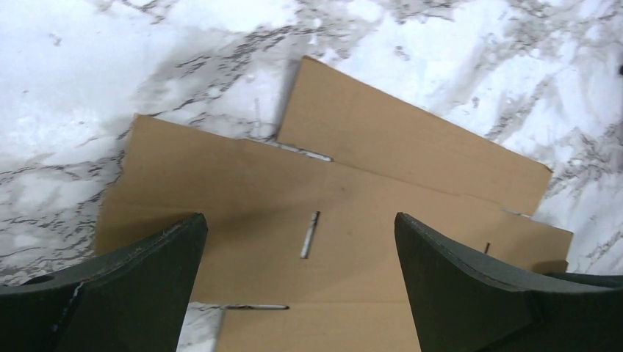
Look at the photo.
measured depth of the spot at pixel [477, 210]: 10.2 in
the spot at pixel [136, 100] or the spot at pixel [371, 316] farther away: the spot at pixel [371, 316]
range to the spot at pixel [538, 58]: 10.3 in
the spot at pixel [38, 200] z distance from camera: 5.1 in
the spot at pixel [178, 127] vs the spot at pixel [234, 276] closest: the spot at pixel [178, 127]
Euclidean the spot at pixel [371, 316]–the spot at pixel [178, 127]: 7.1 in
